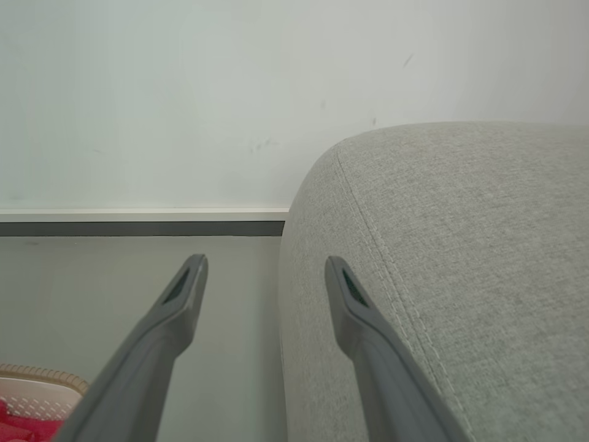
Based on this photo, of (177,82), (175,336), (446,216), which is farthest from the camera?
(177,82)

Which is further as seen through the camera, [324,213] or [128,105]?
[128,105]

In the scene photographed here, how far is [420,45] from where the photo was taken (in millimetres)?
477

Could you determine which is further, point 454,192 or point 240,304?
point 240,304

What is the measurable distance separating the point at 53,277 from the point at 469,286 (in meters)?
0.65

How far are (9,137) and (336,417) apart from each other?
2.175ft

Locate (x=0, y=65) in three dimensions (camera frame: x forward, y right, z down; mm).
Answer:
(416, -441, -237)

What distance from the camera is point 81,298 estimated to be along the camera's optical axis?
488 millimetres

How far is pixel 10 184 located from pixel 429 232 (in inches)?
28.45

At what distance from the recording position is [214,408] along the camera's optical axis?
1.251 feet

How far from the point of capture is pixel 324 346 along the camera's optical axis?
0.562 ft

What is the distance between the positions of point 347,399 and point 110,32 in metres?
0.53

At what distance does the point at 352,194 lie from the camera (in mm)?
220

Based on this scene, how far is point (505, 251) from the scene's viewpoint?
0.15m

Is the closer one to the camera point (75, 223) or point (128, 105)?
point (128, 105)

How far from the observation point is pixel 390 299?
15.2 cm

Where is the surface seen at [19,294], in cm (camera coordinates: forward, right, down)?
(47.7, -48.9, 13.0)

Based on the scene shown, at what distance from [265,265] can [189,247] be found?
16.7cm

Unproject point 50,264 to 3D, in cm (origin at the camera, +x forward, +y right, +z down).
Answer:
(53.7, -47.5, 8.4)

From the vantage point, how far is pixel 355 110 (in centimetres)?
52.7

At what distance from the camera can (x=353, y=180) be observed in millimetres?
231

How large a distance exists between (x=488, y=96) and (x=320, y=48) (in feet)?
0.98

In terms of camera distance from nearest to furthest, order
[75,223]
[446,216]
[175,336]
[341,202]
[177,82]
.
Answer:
[175,336]
[446,216]
[341,202]
[177,82]
[75,223]
